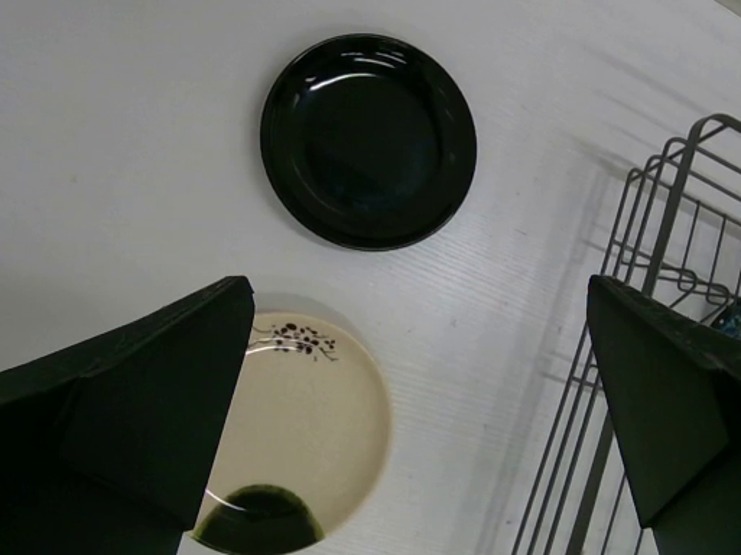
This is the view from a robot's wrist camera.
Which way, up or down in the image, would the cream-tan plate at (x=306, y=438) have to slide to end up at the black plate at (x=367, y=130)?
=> up
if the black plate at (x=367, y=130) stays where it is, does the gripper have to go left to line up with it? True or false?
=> true
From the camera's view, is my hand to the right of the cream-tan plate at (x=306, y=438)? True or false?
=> true
